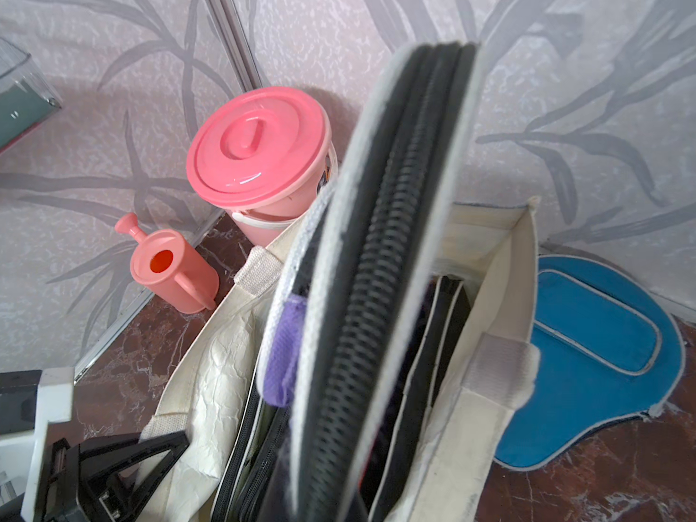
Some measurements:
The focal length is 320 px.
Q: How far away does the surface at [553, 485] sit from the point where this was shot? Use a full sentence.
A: The surface at [553, 485] lies at roughly 38.6 cm from the camera.
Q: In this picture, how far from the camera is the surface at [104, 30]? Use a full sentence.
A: Relative to the camera, the surface at [104, 30] sits at a depth of 42.2 cm.
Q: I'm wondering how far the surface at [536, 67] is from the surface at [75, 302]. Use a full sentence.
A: The vector from the surface at [75, 302] to the surface at [536, 67] has a length of 77.1 cm.
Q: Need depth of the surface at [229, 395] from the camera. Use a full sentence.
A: The surface at [229, 395] appears at a camera distance of 29.0 cm.
